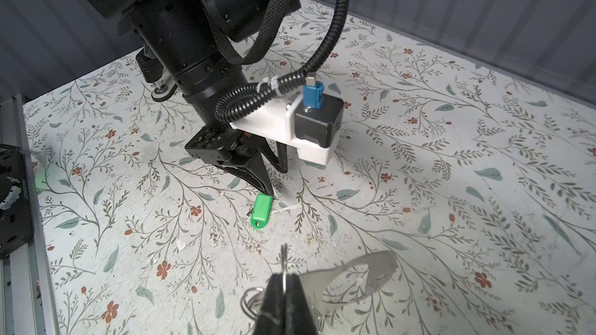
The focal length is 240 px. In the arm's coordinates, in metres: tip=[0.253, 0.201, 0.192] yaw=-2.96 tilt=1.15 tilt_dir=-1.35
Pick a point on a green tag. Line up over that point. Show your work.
Green tag: pixel (257, 213)
Spot straight below the gripper: (283, 287)
Error right in the image ≈ -0.049 m
Error up in the image ≈ 0.116 m
Image right, in the arm's axes = (cos(yaw), sin(yaw)) = (cos(-2.96), sin(-2.96)) = (-0.984, -0.181)
Image up, in the arm's axes = (-sin(yaw), cos(yaw)) = (0.181, -0.984)
Move = error right × image right + error up × image up = -0.049 × (-0.984, -0.181) + 0.116 × (0.181, -0.984) = (0.069, -0.105) m
Goal = tip + move = (0.253, 0.201) + (0.069, -0.105) = (0.322, 0.096) m
Distance to move = √(0.069² + (-0.105)²) = 0.126 m
Lined up to begin with (within 0.02 m)? 0.126 ≥ 0.02, so no
